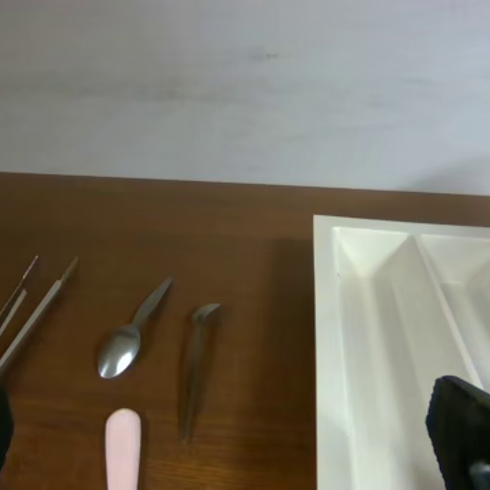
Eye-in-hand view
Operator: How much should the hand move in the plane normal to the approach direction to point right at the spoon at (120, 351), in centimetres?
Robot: To line the gripper up with the spoon at (120, 351) in its own frame, it should move 7.7 centimetres to the left and 14.7 centimetres down.
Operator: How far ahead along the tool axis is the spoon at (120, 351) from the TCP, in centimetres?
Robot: Still 19.3 centimetres.
